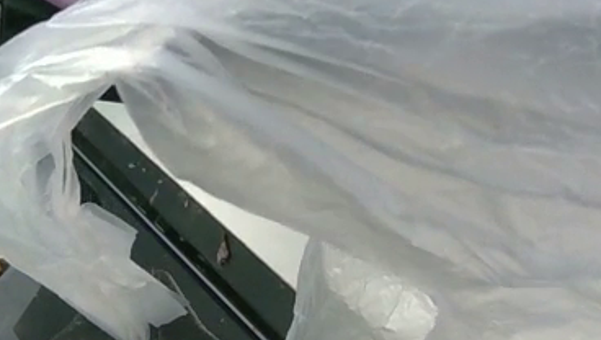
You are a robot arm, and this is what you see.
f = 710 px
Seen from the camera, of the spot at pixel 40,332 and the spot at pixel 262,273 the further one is the spot at pixel 40,332.
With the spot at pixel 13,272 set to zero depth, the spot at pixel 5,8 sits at -0.313 m.
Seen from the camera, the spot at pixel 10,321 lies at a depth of 0.522 m.
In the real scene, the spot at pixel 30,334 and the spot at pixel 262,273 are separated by 0.207 m, point to point.
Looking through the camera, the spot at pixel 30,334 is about 0.507 m away.
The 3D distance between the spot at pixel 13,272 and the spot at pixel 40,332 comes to 0.070 m.
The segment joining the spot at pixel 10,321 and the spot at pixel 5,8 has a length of 0.361 m.
